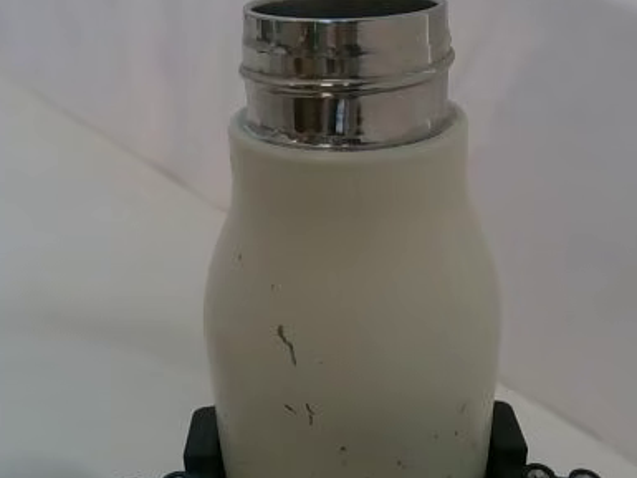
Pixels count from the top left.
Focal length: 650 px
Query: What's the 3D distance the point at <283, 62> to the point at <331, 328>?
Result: About 48 millimeters.
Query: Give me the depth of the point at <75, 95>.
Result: About 644 millimeters.
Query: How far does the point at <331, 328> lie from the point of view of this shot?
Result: About 121 millimeters.
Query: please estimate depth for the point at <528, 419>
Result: About 478 millimeters.
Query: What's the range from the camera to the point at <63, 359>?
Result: About 389 millimeters.
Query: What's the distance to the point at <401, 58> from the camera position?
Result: About 108 millimeters.
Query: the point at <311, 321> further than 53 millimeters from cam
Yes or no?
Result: Yes.
